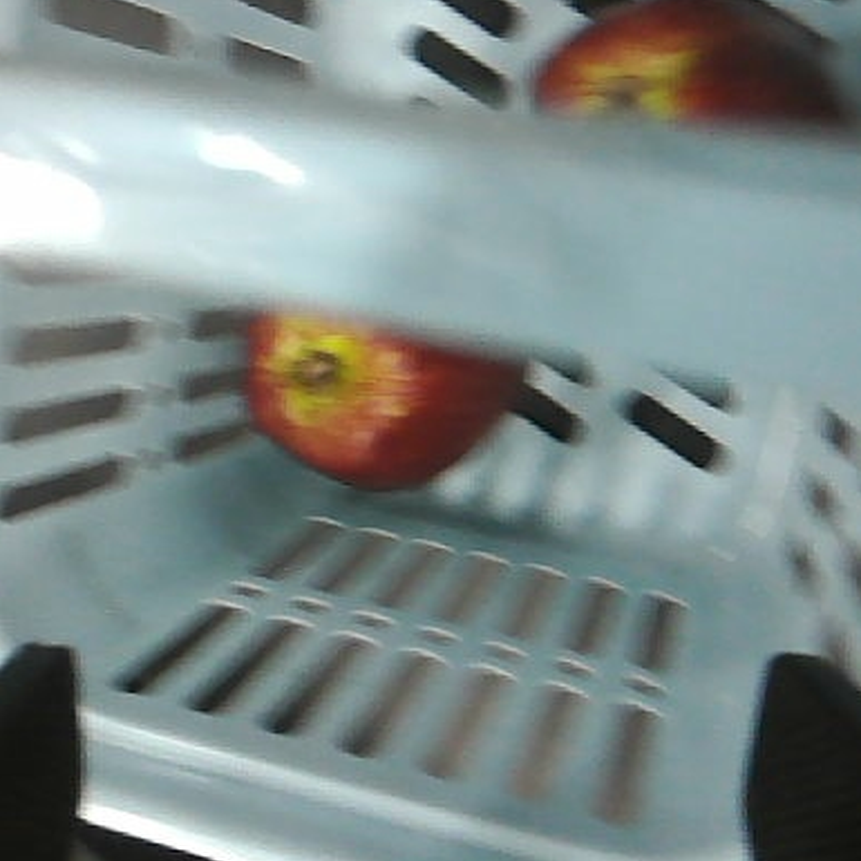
If the gripper moved straight forward, would it pass the dark apple at column 379, row 410 at a distance of more than 3 cm?
Answer: No
To get to the basket at column 455, row 703, what vertical direction in the photo does the dark apple at column 379, row 410 need to move in?
Answer: Down
Would a 6 cm advance of the gripper leave its fingertips short of the spot where they're even with the dark apple at column 379, row 410?
Answer: Yes
